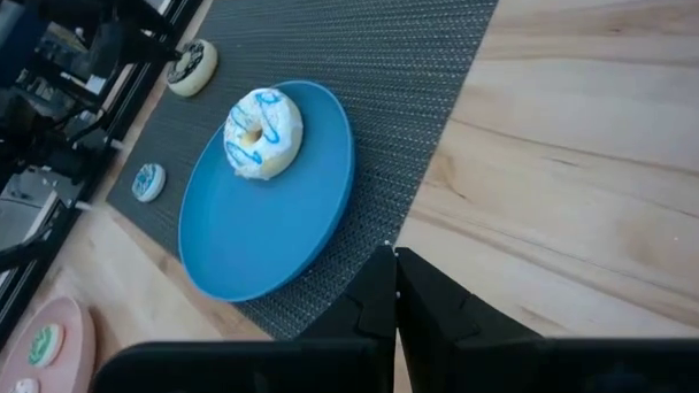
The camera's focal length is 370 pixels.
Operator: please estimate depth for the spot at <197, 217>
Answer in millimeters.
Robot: About 365mm.
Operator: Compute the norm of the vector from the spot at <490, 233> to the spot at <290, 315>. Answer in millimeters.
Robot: About 160mm.
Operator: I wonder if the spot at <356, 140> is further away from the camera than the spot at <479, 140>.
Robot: Yes.
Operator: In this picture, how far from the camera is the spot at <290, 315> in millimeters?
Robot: About 288mm.
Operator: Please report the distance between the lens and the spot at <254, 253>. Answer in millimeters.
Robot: About 324mm.
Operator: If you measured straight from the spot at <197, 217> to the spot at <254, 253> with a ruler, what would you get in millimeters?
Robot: About 83mm.
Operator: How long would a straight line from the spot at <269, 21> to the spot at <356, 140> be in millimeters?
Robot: About 260mm.
